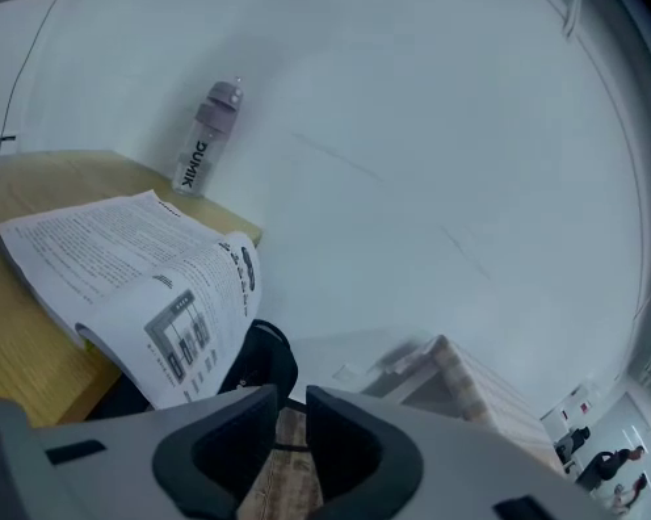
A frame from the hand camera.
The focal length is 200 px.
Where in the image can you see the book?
(130, 279)
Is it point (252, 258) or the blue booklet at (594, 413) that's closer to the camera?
not in view
